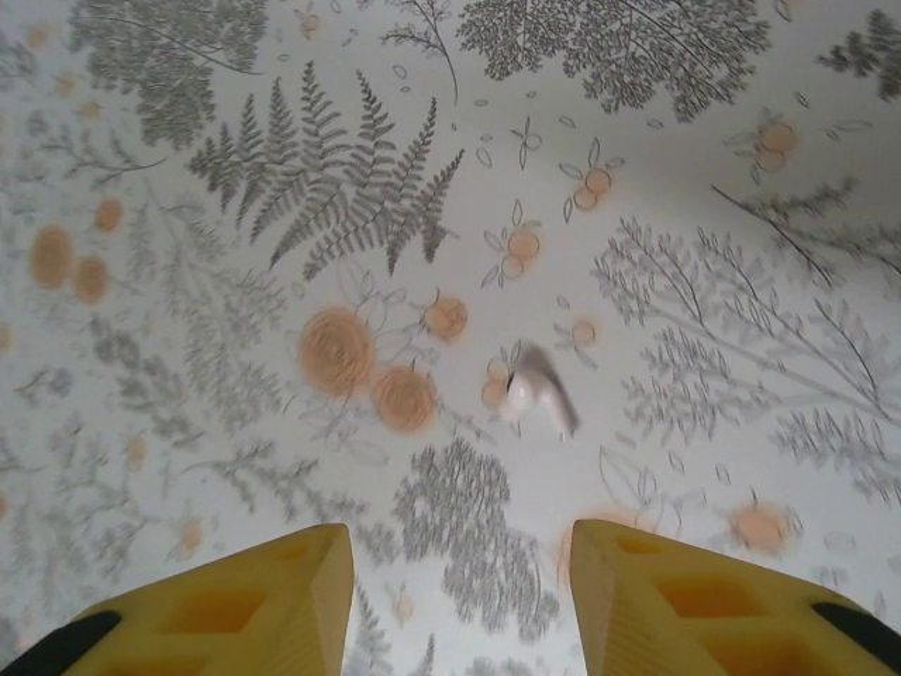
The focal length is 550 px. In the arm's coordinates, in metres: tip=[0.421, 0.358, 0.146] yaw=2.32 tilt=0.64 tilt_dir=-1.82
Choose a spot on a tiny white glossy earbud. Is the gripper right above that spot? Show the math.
Tiny white glossy earbud: at (530, 387)
Going straight down, the gripper lands at: (582, 453)
Error right in the picture ~ -0.020 m
Error up in the picture ~ 0.025 m
Picture right, in the arm's axes = (cos(yaw), sin(yaw)) = (cos(2.32), sin(2.32)) = (-0.681, 0.732)
Picture up, in the arm's axes = (-sin(yaw), cos(yaw)) = (-0.732, -0.681)
Move = error right * picture right + error up * picture up = -0.020 * (-0.681, 0.732) + 0.025 * (-0.732, -0.681) = (-0.005, -0.032) m
Goal = tip + move = (0.421, 0.358) + (-0.005, -0.032) = (0.416, 0.326) m
Distance to move = sqrt((-0.005)**2 + (-0.032)**2) = 0.032 m
Lined up (within 0.02 m)? 0.032 >= 0.02, so no
